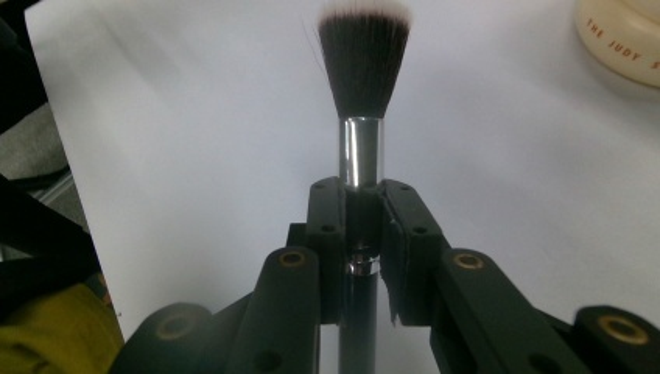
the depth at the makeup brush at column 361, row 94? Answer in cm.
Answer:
8.5
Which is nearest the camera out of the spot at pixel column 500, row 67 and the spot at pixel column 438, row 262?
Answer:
spot at pixel column 438, row 262
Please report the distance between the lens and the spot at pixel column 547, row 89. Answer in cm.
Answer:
18.7
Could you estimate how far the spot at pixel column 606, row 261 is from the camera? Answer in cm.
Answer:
14.9
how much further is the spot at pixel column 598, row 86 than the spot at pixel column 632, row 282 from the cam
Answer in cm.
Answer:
3.6
